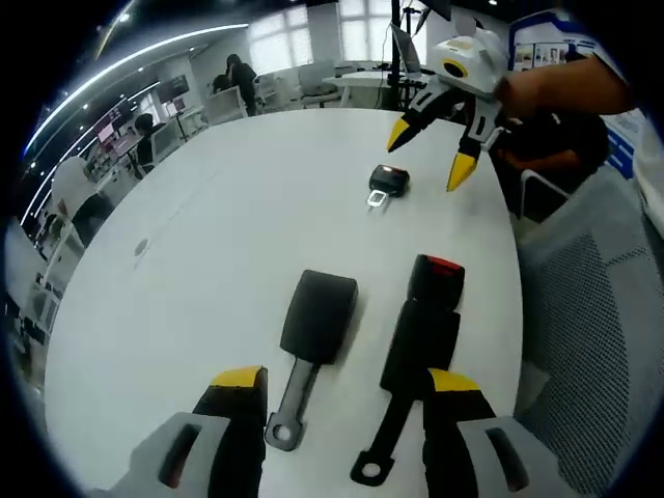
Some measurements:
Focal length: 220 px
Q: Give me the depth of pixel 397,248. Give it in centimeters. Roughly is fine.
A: 23 cm.
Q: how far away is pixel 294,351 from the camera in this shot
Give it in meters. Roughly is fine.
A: 0.15 m.
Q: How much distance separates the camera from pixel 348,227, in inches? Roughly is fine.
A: 10 in.
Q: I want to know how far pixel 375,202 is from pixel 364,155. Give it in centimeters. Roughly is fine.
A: 15 cm.
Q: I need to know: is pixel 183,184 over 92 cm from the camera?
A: Nope.
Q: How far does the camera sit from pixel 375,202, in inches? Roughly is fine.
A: 11 in.
